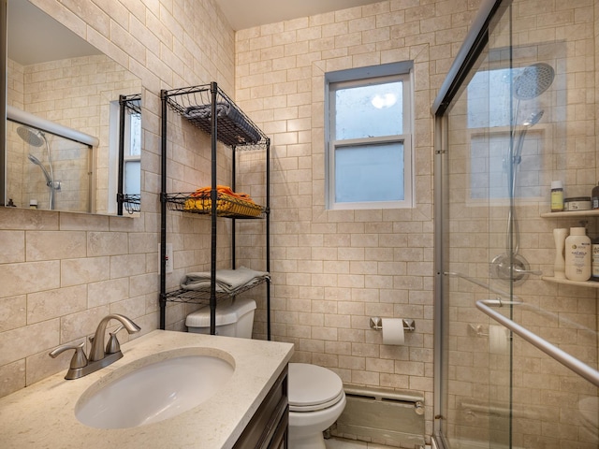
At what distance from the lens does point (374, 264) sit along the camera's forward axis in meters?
1.70

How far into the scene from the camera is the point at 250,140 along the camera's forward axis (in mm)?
1722

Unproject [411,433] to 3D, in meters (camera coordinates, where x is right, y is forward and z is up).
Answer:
(0.65, 1.54, -1.22)

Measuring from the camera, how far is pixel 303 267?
5.94 feet

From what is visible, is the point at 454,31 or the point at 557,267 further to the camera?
the point at 454,31

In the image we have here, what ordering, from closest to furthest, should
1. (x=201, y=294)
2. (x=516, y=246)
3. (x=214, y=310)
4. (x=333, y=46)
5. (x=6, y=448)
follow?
(x=6, y=448) < (x=516, y=246) < (x=214, y=310) < (x=201, y=294) < (x=333, y=46)

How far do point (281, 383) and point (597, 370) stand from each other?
2.63 ft

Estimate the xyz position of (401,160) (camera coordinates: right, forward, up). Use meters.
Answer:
(0.70, 1.78, 0.44)

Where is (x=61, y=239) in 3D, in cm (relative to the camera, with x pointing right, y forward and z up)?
(-71, 78, -5)

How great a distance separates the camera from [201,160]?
155cm

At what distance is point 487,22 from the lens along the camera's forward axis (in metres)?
1.00

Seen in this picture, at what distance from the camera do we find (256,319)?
1.89 m

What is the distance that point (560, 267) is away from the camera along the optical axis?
724 millimetres

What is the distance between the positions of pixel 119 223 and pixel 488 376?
1.59m

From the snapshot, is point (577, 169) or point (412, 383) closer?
point (577, 169)

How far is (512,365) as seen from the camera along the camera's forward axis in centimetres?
92

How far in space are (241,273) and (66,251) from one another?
2.66ft

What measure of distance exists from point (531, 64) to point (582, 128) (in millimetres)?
301

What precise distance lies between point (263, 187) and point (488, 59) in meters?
1.39

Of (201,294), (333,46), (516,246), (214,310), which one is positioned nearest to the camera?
(516,246)

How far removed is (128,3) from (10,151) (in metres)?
0.79

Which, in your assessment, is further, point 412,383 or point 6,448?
point 412,383

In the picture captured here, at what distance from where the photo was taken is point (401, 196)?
5.78ft
